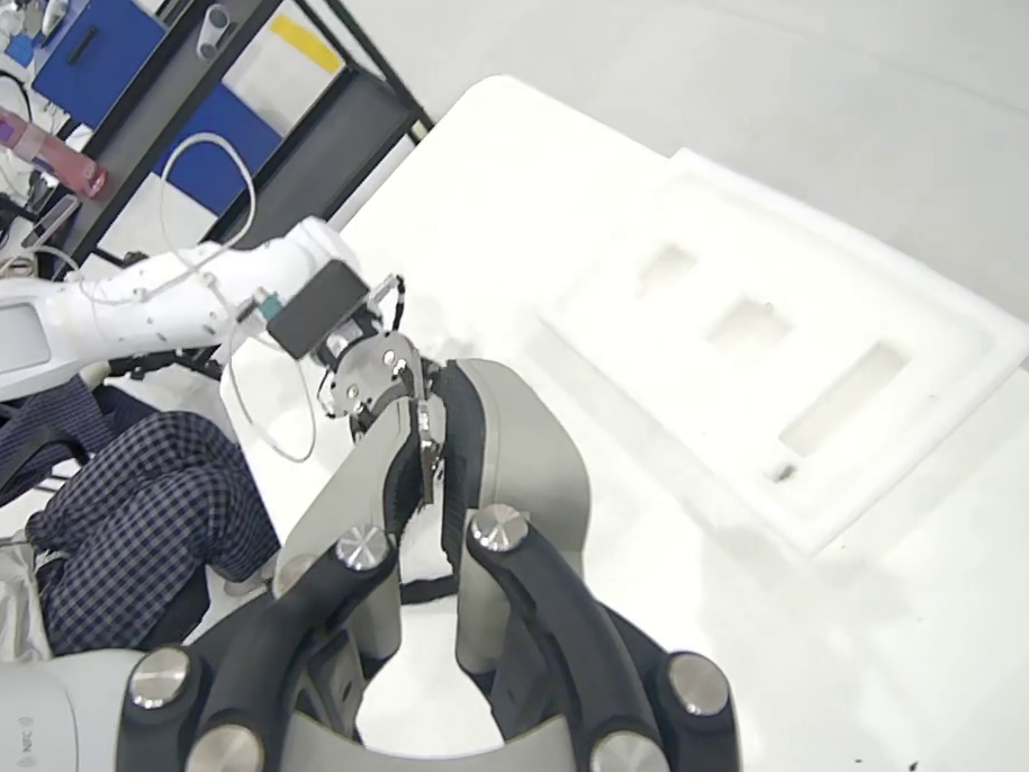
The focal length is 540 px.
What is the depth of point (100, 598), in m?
0.885
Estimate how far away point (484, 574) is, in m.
0.086
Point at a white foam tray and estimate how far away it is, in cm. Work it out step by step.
Location: (793, 356)
Edges: (647, 209), (927, 454)
Size in the image = sqrt((927 - 647)^2 + (454 - 209)^2) = 372 px
Physical size: about 29.1 cm
Distance = focal length * physical size / size in the image = 540 * 29.1 / 372 = 42.2 cm
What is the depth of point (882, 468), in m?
0.335
